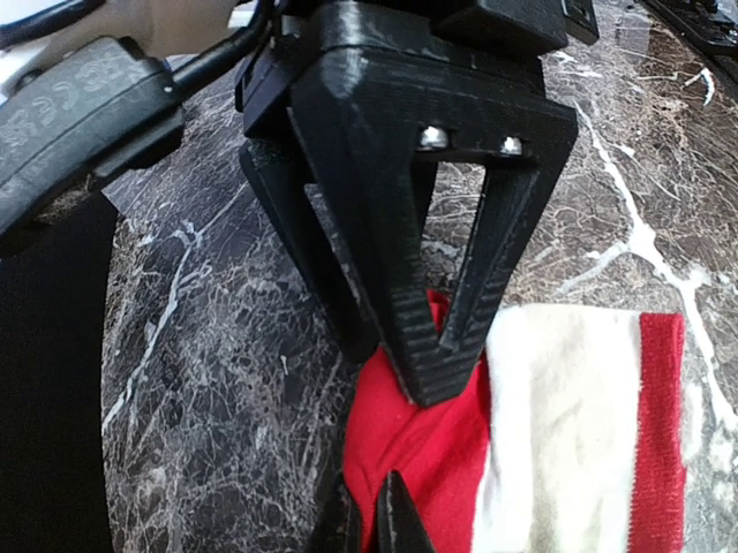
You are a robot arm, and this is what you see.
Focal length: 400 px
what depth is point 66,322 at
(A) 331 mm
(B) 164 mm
B
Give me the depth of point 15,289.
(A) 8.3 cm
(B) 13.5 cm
B
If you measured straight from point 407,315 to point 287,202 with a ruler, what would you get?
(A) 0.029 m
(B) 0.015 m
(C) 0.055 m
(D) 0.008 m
C
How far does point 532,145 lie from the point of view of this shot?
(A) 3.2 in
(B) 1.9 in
A
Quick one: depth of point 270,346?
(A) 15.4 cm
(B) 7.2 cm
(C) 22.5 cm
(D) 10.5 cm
A
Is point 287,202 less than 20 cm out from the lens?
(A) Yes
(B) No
A
